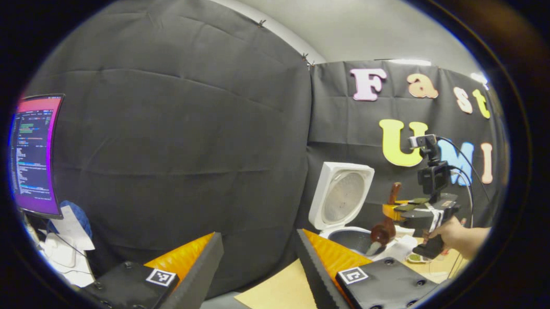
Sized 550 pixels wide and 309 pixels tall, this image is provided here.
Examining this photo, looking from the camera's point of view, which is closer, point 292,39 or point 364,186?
point 364,186

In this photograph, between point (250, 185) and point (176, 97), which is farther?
point (250, 185)

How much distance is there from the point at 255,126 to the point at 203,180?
15.54 inches

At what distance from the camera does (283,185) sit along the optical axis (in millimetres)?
1000

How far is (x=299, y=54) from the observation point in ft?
3.968

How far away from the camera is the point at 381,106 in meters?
0.939

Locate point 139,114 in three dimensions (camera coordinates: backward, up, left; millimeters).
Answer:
(-389, 153, 425)

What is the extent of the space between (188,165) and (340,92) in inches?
46.45

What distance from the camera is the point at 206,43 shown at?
54.4 centimetres

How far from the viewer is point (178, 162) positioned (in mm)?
518

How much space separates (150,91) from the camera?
0.405 m

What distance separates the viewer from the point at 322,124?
1180mm

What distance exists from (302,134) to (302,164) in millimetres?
228

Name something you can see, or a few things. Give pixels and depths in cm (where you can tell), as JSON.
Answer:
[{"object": "pale wooden table", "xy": [279, 299]}, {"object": "rice cooker", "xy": [350, 232], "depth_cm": 49.8}]

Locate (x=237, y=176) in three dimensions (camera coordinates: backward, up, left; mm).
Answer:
(-755, -115, 172)

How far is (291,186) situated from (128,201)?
0.894 meters

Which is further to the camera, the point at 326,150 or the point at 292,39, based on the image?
the point at 292,39

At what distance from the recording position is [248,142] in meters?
0.796
